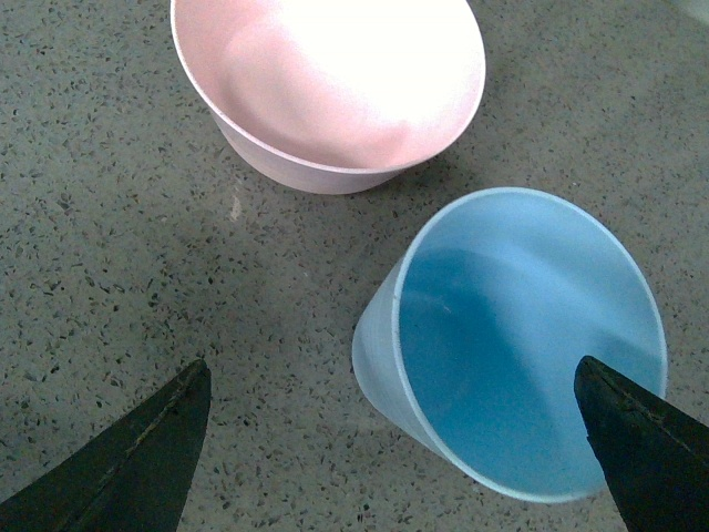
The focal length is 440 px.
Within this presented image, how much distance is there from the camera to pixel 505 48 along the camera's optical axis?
0.780 feet

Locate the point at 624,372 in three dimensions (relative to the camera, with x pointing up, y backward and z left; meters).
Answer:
(-0.028, -0.118, -0.073)

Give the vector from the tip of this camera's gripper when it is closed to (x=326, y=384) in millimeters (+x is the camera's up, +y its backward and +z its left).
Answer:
(-20, -66, 19)

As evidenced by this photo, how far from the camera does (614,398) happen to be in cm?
8.7

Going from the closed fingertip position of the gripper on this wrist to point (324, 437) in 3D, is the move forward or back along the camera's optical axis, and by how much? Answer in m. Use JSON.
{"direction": "forward", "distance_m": 0.061}

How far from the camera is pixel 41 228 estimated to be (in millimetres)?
156

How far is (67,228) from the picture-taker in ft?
0.519

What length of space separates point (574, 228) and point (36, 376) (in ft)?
0.568

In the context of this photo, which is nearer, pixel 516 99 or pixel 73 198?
pixel 73 198

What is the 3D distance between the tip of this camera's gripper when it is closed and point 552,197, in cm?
6.2

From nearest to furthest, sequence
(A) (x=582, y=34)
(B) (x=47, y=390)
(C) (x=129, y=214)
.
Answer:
1. (B) (x=47, y=390)
2. (C) (x=129, y=214)
3. (A) (x=582, y=34)

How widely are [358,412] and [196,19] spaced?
156 millimetres

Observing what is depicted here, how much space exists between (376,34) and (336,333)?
5.37 inches

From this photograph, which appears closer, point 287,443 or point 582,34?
point 287,443

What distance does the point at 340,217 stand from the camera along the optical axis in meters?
0.186

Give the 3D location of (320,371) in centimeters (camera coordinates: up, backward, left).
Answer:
(-3.8, -16.7, 1.3)

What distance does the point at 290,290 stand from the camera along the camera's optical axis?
0.567 feet

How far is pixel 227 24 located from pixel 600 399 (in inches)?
7.24

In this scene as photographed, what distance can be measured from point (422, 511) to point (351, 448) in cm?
3.6

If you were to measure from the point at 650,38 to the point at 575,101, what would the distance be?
87 millimetres

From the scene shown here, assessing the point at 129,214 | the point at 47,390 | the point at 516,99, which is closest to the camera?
the point at 47,390

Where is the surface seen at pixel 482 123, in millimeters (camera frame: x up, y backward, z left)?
(74, -219, -64)

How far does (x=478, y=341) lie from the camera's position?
17.6 centimetres

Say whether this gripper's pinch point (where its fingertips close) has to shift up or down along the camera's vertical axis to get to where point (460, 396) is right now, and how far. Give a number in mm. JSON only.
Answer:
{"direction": "down", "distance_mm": 27}

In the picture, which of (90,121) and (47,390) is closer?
(47,390)

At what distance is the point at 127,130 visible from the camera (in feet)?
0.570

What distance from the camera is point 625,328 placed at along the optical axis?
0.392 feet
